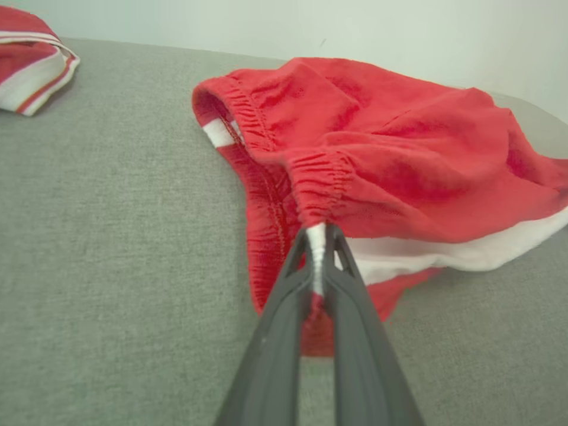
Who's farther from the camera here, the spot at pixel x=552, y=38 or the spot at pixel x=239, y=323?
The spot at pixel x=552, y=38.
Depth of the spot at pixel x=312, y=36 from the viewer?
56.7 cm.
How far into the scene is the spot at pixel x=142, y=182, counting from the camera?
18.5 cm.
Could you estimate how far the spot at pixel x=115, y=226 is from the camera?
16.2 cm.
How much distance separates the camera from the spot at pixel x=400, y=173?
15.9 cm.
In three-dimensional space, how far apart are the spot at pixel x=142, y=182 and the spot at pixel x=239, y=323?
10.6 cm.
